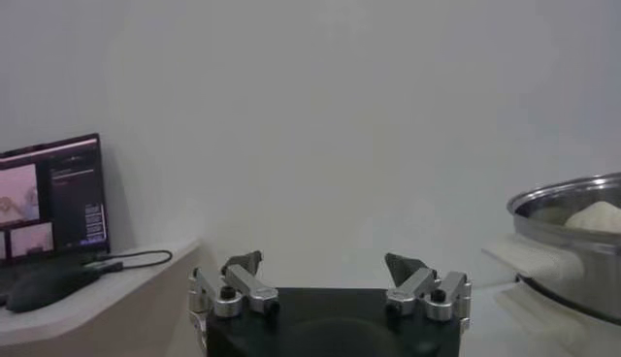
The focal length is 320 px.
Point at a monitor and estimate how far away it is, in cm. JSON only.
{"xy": [52, 199], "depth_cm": 66.0}
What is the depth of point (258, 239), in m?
0.662
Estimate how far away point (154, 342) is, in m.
0.711
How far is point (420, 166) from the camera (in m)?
0.619
